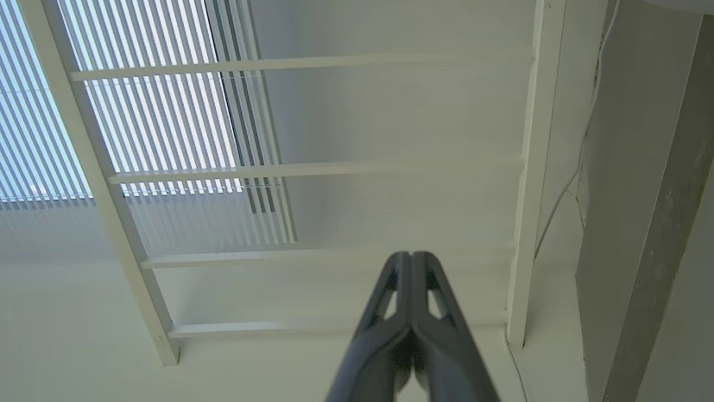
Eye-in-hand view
When point 78,379 and point 586,292 are compared by camera distance, the farther is point 78,379.
Taking depth into account, point 579,26 and point 78,379 are 1.382 m apart.
The depth of point 224,9 is 0.796 m.
When point 276,309 and point 579,26 are compared by distance to the camera, the closer is point 579,26.
The camera is separated from point 646,192 by 0.652 m.
Going straight from point 224,9 to point 586,292 covers 0.929 m.
As the crow flies, point 646,192 to point 276,309 is 0.838 m.
Point 18,264 sits 1.208 m from the camera.
